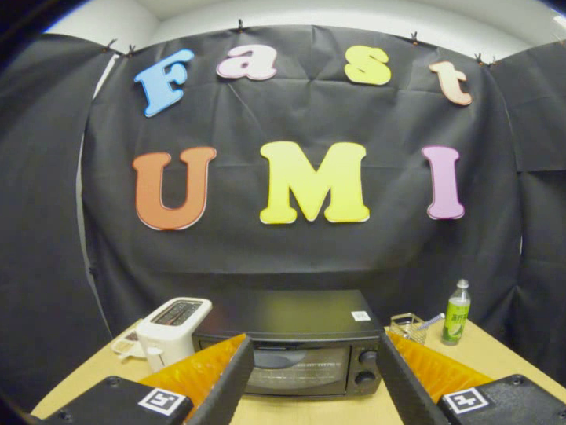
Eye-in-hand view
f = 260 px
(1) what is distance between the black toaster oven at pixel column 298, row 343 and the white toaster at pixel column 171, row 331
In centimetres, please. Reply in plain English.
Solution: The actual distance between the black toaster oven at pixel column 298, row 343 and the white toaster at pixel column 171, row 331 is close to 24.2 cm.
(2) What distance is the black toaster oven at pixel column 298, row 343 from the camera at (centimetres)? Reply in plain English.
Solution: The depth of the black toaster oven at pixel column 298, row 343 is 32.0 cm.
(3) Distance from camera to the green bottle at pixel column 456, row 316: does it exceed 35 cm? Reply YES or NO.
Solution: YES
